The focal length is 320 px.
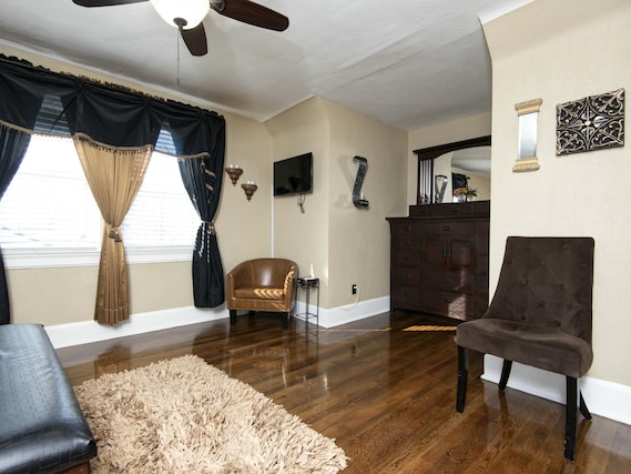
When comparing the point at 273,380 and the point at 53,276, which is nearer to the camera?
the point at 273,380

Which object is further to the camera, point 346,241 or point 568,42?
point 346,241

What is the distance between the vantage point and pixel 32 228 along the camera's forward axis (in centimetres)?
290

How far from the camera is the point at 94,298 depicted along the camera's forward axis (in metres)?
3.19

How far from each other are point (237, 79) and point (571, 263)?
3.24 meters

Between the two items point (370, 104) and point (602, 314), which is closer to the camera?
point (602, 314)

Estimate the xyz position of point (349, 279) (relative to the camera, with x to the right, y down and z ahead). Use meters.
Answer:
(0.44, 0.53, 4.01)

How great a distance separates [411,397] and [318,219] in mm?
2255

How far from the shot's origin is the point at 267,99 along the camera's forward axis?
12.2ft

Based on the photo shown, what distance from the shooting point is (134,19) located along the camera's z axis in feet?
7.80

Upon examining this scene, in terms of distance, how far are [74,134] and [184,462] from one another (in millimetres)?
2921

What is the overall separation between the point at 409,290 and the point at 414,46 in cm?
284

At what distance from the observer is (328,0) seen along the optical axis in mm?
2135

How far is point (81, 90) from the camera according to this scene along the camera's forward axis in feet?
9.71

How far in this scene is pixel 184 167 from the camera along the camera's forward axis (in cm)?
366

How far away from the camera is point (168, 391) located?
2.11 meters

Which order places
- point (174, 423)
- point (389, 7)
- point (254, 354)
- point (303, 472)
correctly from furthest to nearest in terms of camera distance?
point (254, 354)
point (389, 7)
point (174, 423)
point (303, 472)

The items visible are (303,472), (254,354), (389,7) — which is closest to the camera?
(303,472)

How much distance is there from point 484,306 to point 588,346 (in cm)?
201

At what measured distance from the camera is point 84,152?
119 inches

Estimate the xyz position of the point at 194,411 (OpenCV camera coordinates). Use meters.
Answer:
(-0.70, 1.01, 1.87)

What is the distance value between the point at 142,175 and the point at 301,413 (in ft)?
9.13

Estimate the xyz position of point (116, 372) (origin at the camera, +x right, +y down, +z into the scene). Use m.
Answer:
(-1.50, 1.03, 2.46)
